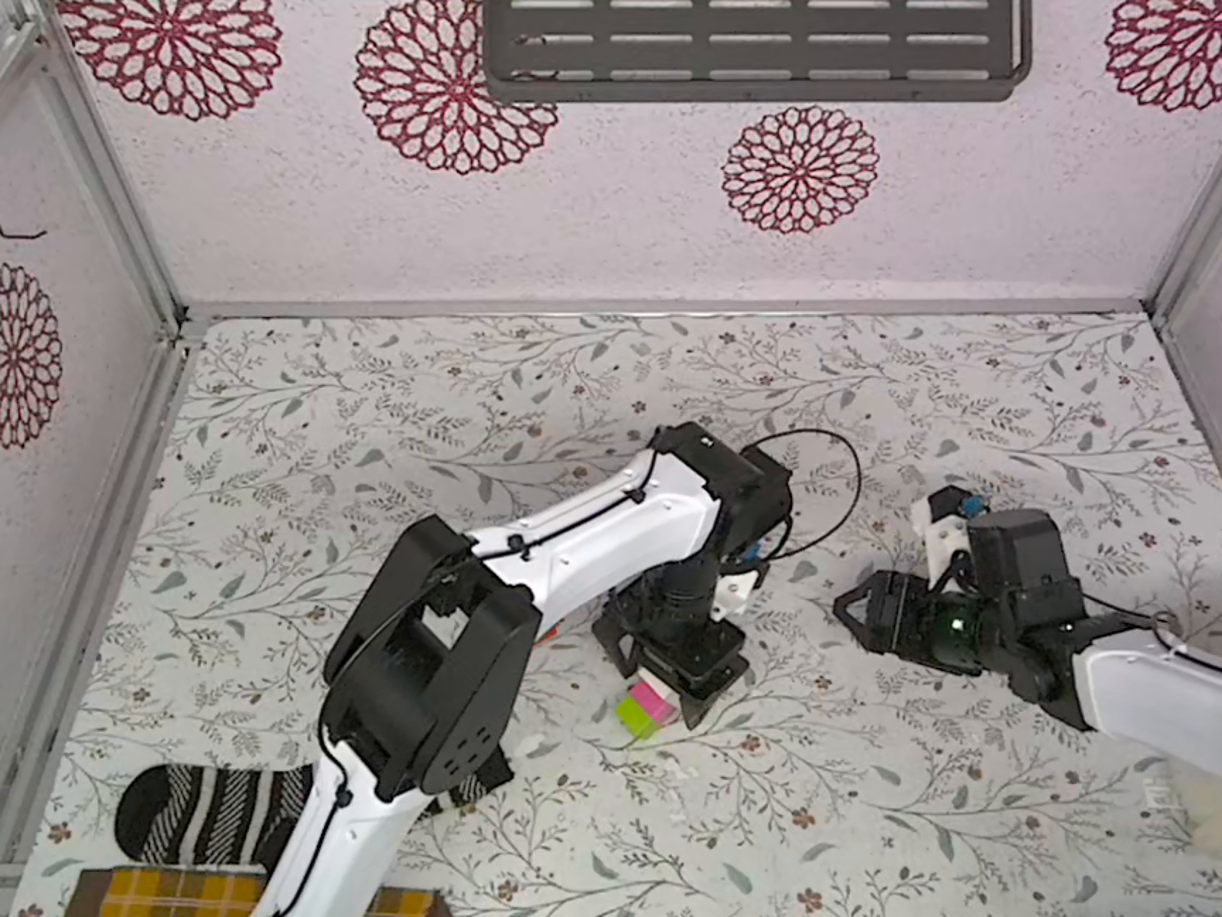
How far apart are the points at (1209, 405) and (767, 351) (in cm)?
51.2
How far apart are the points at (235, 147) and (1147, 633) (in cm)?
95.5
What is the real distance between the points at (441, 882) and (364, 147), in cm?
71.8
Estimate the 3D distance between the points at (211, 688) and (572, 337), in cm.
53.4
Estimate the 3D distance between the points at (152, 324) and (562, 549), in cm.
86.2
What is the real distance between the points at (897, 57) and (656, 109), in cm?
25.4
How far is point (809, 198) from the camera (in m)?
1.180
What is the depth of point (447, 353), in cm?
120.6
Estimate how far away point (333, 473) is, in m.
1.095
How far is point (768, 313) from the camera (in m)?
1.261
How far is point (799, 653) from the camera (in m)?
0.967
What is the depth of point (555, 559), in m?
0.593
